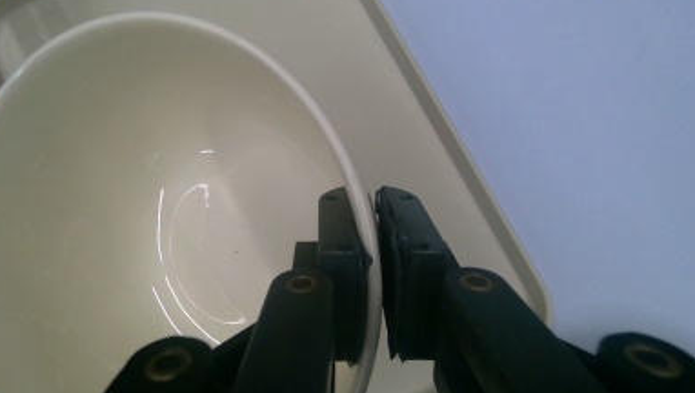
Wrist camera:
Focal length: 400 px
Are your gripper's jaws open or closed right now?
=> Nearly closed, around a rim
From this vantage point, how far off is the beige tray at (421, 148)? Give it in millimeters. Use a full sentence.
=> From the viewpoint of this photo, the beige tray at (421, 148) is 266 millimetres away.
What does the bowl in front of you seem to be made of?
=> It looks like glazed ceramic or a glossy hard plastic.
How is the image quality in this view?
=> The picture is a bit soft and grainy, though the main shapes are easy to make out.
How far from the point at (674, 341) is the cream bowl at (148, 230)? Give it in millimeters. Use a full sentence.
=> The 3D distance between the cream bowl at (148, 230) and the point at (674, 341) comes to 310 millimetres.
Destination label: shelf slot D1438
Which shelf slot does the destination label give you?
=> The label gives shelf slot D1438.
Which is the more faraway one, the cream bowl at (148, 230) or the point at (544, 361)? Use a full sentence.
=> In terms of distance to the camera, between the cream bowl at (148, 230) and the point at (544, 361) the larger belongs to the cream bowl at (148, 230).
